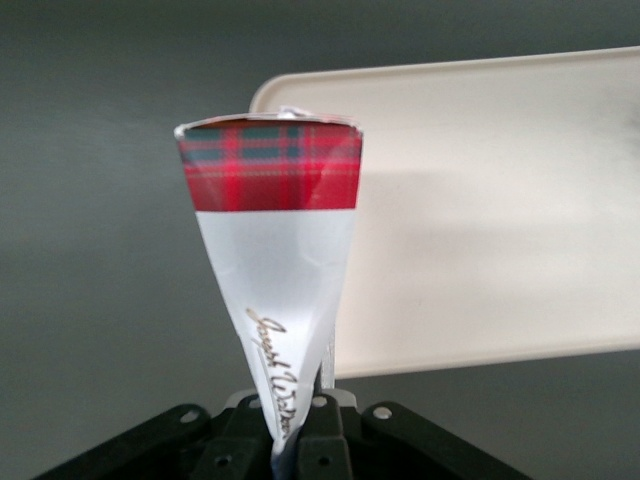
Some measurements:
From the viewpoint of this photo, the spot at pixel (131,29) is 31.5 centimeters away.
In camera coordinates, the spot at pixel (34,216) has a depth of 33.5 centimeters.
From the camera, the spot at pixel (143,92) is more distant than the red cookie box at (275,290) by 22.7 centimeters.
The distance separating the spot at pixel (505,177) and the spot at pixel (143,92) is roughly 31.6 centimeters.
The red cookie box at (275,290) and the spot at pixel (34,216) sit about 34.0 centimeters from each other.
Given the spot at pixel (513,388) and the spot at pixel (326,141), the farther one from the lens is the spot at pixel (513,388).
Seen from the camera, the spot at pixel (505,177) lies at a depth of 33.5 centimeters.
